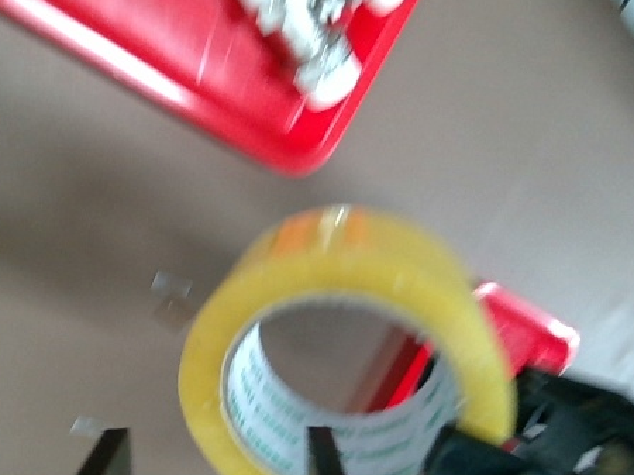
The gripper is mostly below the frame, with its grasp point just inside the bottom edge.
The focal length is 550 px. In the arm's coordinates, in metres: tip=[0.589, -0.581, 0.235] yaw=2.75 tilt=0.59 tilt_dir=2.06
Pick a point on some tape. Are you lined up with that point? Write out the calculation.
Tape: pixel (344, 255)
Where the gripper would land: (69, 205)
Error right in the picture ≈ 0.078 m
Error up in the picture ≈ 0.028 m (as if seen from straight overhead; perspective puts the point's pixel below the landing spot)
Picture right, in the arm's axes = (cos(yaw), sin(yaw)) = (cos(2.75), sin(2.75)) = (-0.924, 0.382)
Picture up, in the arm's axes = (-sin(yaw), cos(yaw)) = (-0.382, -0.924)
Move = error right * picture right + error up * picture up = 0.078 * (-0.924, 0.382) + 0.028 * (-0.382, -0.924) = (-0.083, 0.004) m
New position = tip + move = (0.589, -0.581) + (-0.083, 0.004) = (0.506, -0.577) m
Distance to move = sqrt((-0.083)^2 + 0.004^2) = 0.083 m
Lined up (within 0.02 m)? 0.083 >= 0.02, so no
